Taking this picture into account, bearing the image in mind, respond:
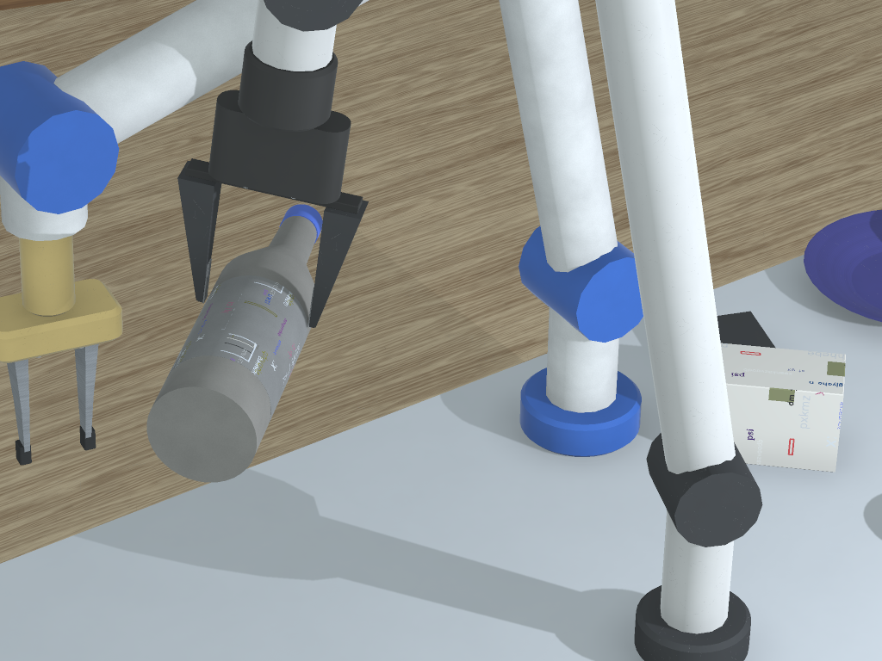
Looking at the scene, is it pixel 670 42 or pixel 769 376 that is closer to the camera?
pixel 670 42

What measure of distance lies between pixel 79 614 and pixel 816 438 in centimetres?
65.9

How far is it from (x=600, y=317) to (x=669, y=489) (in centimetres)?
29.4

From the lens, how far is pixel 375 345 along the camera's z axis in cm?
385.7

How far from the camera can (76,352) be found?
84.63 inches

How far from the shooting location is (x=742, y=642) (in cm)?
219.0

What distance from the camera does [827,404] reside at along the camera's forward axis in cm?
239.5

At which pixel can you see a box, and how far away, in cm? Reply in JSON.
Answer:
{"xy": [785, 405], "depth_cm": 240.3}

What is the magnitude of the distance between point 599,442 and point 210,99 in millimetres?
2145

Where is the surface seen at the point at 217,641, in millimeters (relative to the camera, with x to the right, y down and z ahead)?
(-180, 251, 2227)

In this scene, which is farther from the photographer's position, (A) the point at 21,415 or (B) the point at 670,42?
(A) the point at 21,415

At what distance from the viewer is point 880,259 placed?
107.56 inches

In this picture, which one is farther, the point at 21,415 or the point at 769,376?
the point at 769,376

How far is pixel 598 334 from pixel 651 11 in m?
0.553

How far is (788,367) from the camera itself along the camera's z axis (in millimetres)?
2424

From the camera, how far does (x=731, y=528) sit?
212.1 cm

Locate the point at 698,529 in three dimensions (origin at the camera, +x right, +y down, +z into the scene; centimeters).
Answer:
(19.7, 15.3, 211.4)

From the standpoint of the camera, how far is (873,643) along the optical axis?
2.234m
